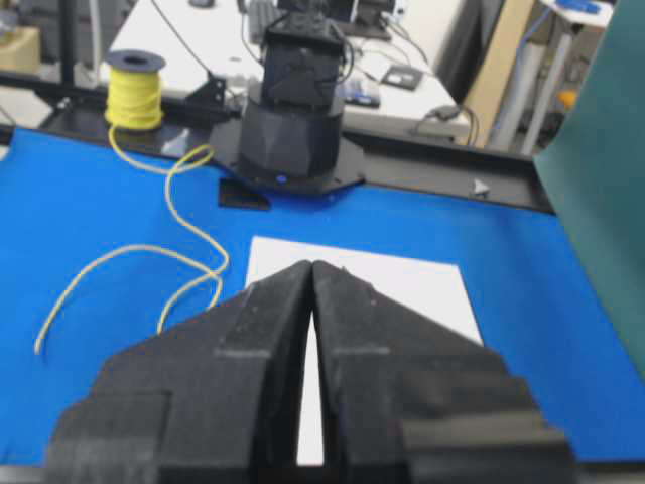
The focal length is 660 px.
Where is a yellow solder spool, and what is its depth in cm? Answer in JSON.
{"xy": [136, 90], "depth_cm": 77.3}
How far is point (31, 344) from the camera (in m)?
0.472
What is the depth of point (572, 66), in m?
2.942
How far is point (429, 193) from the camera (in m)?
0.776
